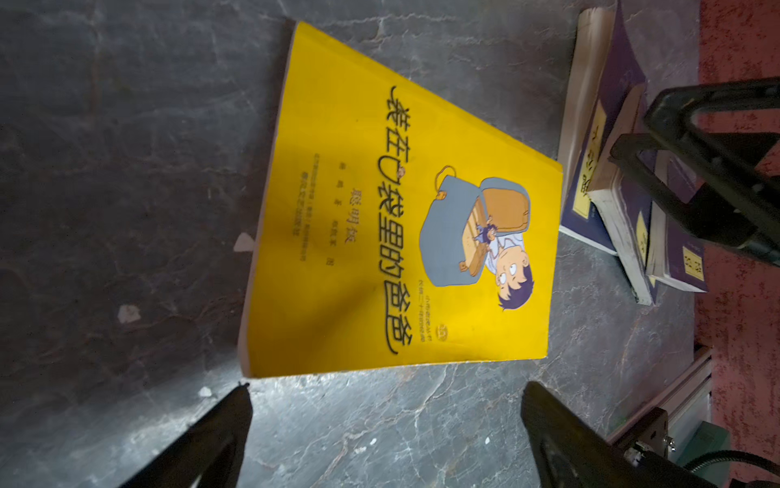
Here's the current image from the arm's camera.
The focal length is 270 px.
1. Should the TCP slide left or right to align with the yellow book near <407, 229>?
right
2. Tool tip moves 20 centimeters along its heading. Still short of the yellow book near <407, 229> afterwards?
nope
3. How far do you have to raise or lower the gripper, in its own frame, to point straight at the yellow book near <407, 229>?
2.6 centimeters up
